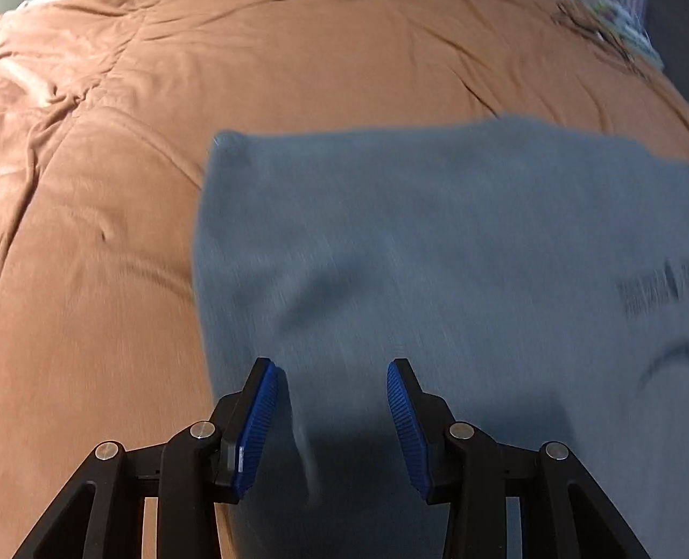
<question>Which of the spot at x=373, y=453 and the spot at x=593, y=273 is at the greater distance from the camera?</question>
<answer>spot at x=593, y=273</answer>
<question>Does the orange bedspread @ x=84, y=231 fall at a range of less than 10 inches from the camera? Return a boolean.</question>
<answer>True</answer>
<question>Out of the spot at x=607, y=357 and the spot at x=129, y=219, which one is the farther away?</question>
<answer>spot at x=129, y=219</answer>
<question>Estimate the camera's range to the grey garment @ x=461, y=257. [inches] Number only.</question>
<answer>5.9</answer>
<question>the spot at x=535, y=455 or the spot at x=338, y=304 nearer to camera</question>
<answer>spot at x=535, y=455</answer>
